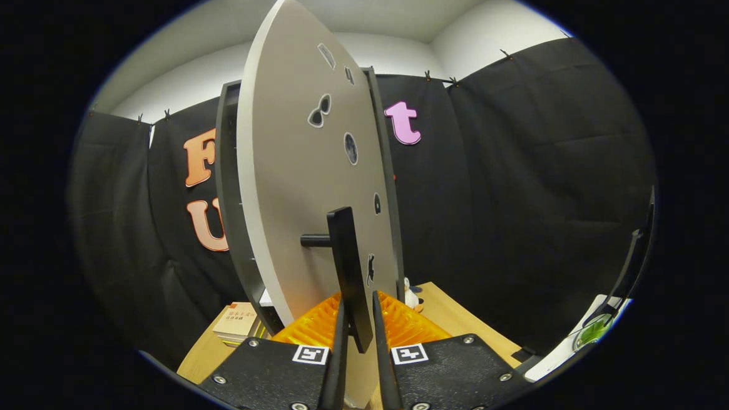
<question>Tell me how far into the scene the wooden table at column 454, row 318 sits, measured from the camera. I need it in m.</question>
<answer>0.592 meters</answer>
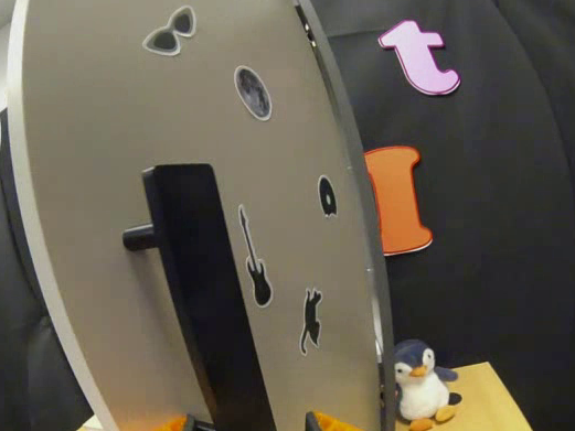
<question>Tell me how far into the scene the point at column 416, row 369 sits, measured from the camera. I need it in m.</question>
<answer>0.699 meters</answer>
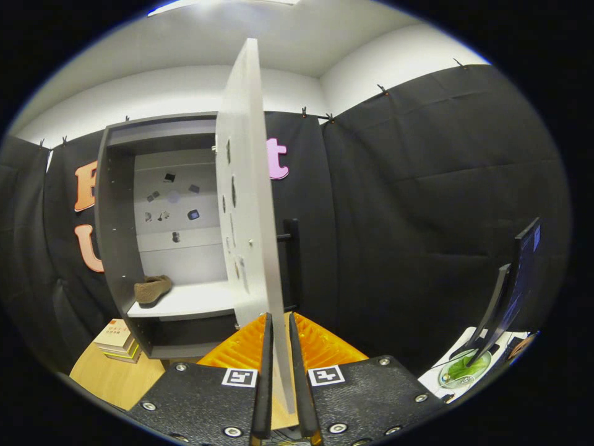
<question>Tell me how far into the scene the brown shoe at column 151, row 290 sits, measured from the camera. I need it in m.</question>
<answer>0.433 meters</answer>
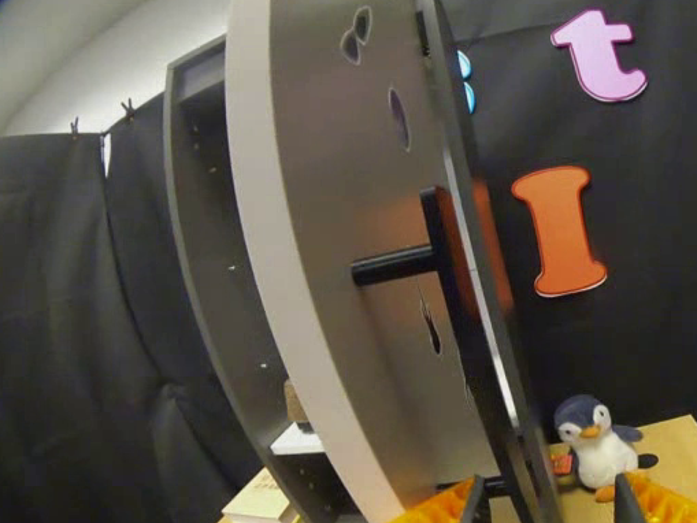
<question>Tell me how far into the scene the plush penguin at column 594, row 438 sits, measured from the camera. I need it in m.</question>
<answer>0.666 meters</answer>
